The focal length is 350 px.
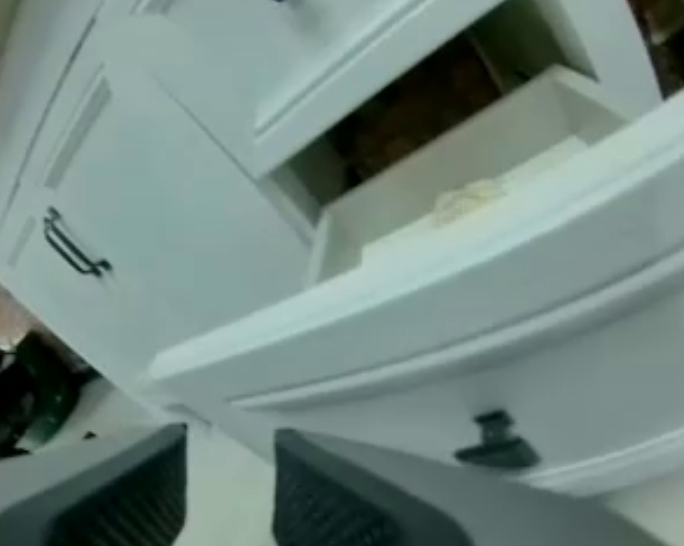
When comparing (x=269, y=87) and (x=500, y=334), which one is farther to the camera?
(x=269, y=87)

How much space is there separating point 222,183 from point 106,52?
17.2 cm

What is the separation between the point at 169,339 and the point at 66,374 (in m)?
1.684

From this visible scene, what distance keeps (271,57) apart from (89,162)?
9.78 inches

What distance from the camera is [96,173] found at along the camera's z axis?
33.0cm

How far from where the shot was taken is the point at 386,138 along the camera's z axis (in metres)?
0.402

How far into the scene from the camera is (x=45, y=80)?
9.88 inches

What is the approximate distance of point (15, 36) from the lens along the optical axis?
21.5 centimetres

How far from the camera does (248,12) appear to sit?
22.6 cm

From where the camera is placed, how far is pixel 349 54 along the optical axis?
243 millimetres

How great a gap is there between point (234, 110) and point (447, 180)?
0.197m

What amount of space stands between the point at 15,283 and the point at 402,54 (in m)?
0.767

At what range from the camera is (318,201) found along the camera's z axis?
0.385 m

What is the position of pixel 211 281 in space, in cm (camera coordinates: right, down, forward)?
(-16.2, 1.2, 42.3)

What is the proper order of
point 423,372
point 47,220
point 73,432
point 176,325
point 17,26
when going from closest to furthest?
point 423,372 < point 17,26 < point 47,220 < point 176,325 < point 73,432

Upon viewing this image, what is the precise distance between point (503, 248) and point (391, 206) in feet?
0.845

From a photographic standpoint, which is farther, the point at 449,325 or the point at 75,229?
the point at 75,229

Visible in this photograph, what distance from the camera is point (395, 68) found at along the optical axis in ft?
0.816

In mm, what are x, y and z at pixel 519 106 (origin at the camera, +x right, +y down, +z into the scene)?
(146, -126, 265)

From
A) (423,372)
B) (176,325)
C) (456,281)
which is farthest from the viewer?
(176,325)

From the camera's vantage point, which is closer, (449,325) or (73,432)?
(449,325)

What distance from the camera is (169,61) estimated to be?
0.247m

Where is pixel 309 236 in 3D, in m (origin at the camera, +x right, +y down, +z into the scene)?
(-0.033, -0.037, 0.364)
